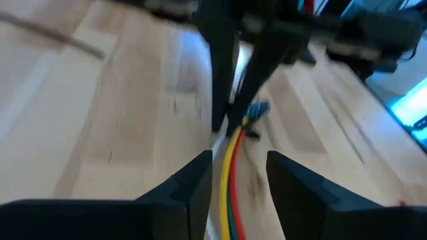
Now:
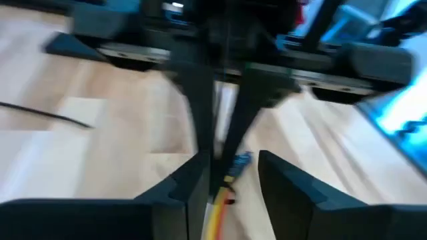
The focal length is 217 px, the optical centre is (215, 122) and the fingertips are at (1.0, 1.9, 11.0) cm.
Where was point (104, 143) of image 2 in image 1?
[119, 76]
